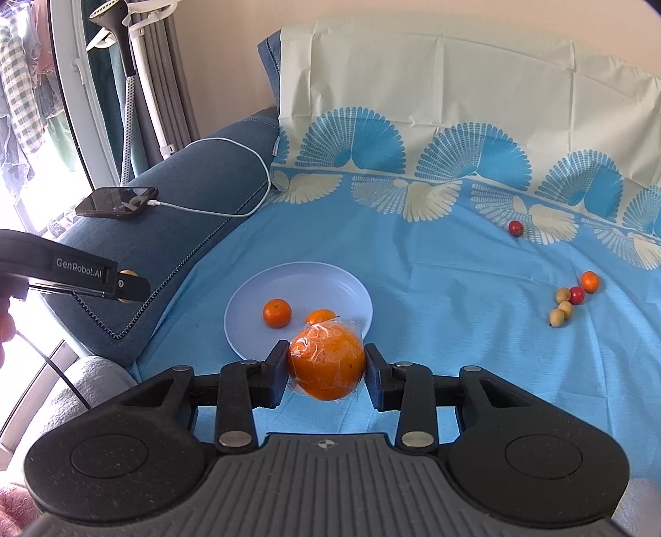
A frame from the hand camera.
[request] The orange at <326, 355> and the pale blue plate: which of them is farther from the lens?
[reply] Probably the pale blue plate.
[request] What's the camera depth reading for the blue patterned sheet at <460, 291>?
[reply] It's about 0.437 m away.
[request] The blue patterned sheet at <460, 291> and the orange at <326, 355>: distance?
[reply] That's roughly 0.375 m.
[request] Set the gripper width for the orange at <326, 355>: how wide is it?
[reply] Probably around 0.031 m.
